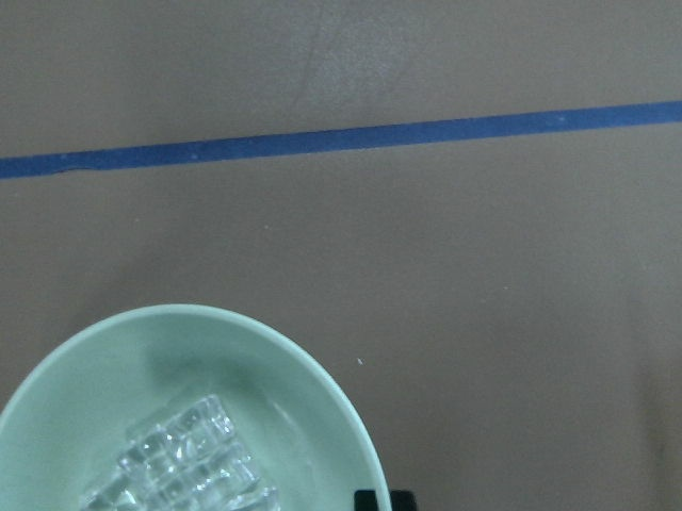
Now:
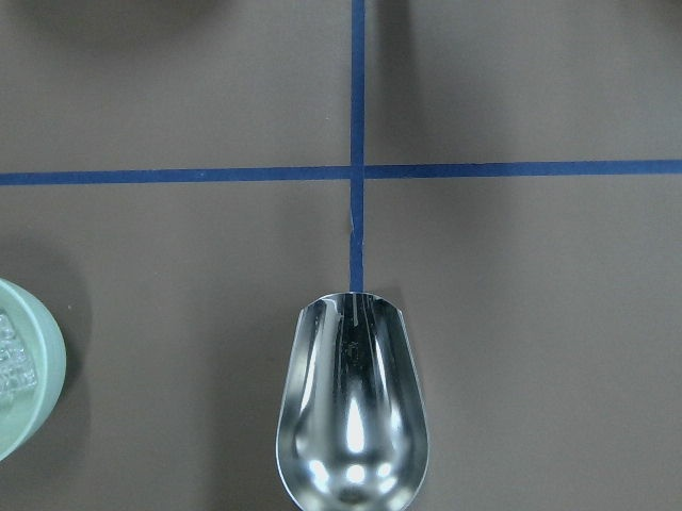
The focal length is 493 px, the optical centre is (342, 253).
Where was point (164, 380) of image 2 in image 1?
[554, 471]
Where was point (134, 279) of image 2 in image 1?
[475, 301]
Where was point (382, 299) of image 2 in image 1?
out of view
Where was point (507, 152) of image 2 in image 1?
out of view
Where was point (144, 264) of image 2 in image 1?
[489, 274]
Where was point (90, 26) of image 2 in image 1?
out of view
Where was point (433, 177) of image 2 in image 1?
out of view
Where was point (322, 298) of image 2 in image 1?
out of view
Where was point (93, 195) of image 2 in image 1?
[381, 165]
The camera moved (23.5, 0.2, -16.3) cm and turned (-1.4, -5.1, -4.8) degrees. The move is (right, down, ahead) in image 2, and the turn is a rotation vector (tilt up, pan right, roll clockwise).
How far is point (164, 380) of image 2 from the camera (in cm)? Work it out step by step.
In image 1: (554, 471)
Lens distortion: small
Corrected for the turn = (554, 471) rotated by (1.4, 5.1, 4.8) degrees = (586, 485)
Disparity in x = 586 - 164 = 422 px
Pixels from centre = 586 - 342 = 244 px
Depth = (focal length * move right - pixels from centre * move ahead) / disparity = (493 * 23.5 - 244 * (-16.3)) / 422 = (11585.5 - (-3977.2)) / 422 = 15562.7 / 422 = 36.9 cm
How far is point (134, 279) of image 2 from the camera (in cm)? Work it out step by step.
In image 1: (475, 301)
Lens distortion: small
Corrected for the turn = (475, 301) rotated by (1.4, 5.1, 4.8) degrees = (519, 303)
Disparity in x = 519 - 134 = 385 px
Pixels from centre = 519 - 342 = 177 px
Depth = (focal length * move right - pixels from centre * move ahead) / disparity = (493 * 23.5 - 177 * (-16.3)) / 385 = (11585.5 - (-2885.1)) / 385 = 14470.6 / 385 = 37.6 cm
